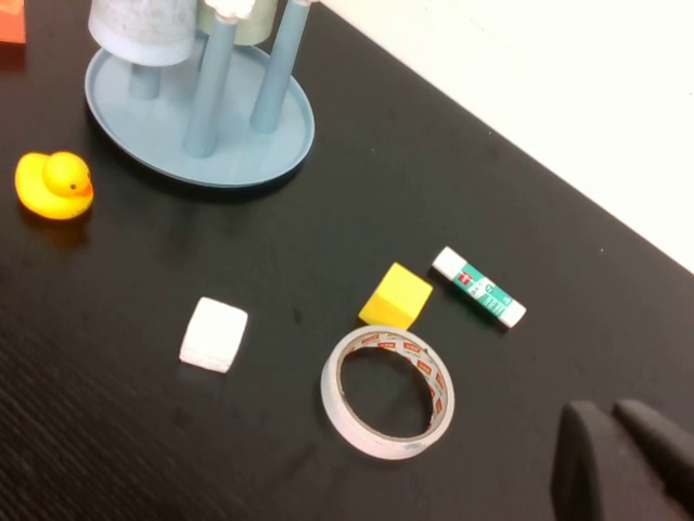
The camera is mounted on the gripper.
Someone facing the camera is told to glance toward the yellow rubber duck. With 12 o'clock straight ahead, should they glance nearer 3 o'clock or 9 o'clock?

3 o'clock

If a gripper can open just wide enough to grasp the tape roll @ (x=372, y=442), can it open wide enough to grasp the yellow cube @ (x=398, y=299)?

Yes

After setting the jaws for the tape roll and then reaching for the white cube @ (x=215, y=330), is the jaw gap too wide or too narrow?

Too wide

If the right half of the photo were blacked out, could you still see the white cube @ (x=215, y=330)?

Yes

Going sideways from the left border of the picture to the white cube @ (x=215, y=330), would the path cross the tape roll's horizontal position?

No

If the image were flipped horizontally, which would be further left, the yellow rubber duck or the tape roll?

The tape roll

